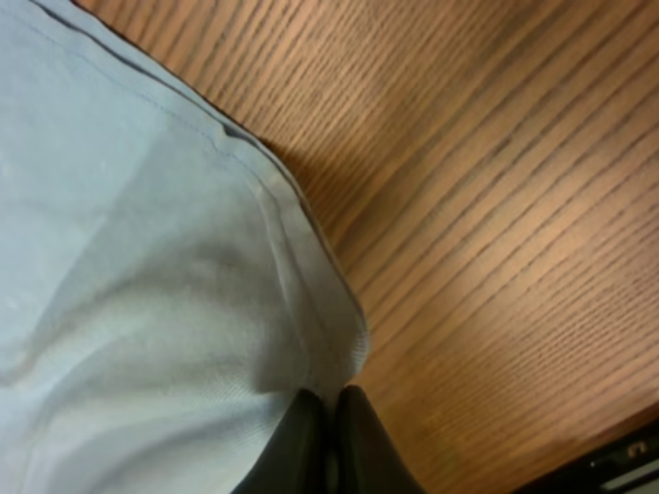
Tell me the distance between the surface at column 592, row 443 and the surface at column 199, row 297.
234 mm.
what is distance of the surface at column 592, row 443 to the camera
251 mm.
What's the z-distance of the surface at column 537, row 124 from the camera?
171 mm.
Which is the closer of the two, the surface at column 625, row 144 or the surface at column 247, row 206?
The surface at column 625, row 144.
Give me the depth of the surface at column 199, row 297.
236 mm.
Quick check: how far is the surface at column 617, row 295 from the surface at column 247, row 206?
174 mm.
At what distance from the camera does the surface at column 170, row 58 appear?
178 mm.
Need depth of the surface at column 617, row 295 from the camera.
203 mm.
